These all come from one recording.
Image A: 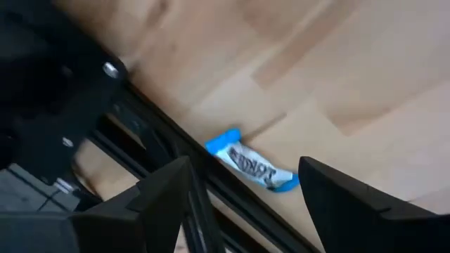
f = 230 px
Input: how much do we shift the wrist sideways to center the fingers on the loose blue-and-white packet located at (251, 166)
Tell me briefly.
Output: Just about 12 mm to the right.
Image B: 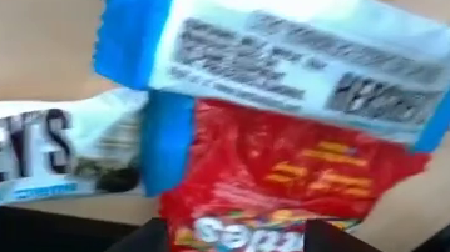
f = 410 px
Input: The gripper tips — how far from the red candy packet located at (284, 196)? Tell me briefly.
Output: Something like 16 mm.
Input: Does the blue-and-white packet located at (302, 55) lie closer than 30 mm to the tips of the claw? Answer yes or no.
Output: no
